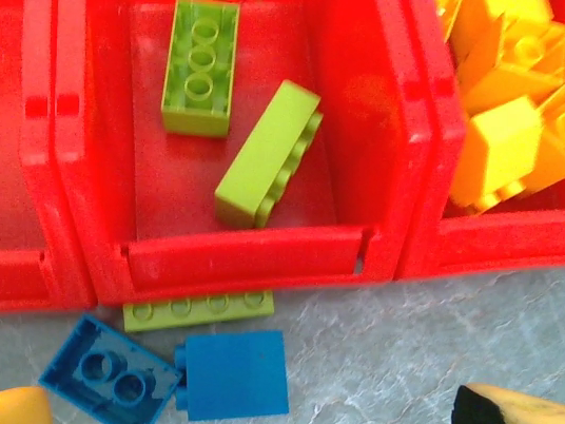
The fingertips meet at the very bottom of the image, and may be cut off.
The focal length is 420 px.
wrist-cam end effector alignment to the lime green studded plastic brick at (x=266, y=162)	0.8 centimeters to the right, 3.0 centimeters up
depth of the lime green studded plastic brick at (x=266, y=162)	17.6 centimeters
L/R of the blue lego at (x=100, y=371) w.r.t. gripper	Left
gripper advance needed to reach the blue lego at (x=100, y=371)	6.5 centimeters
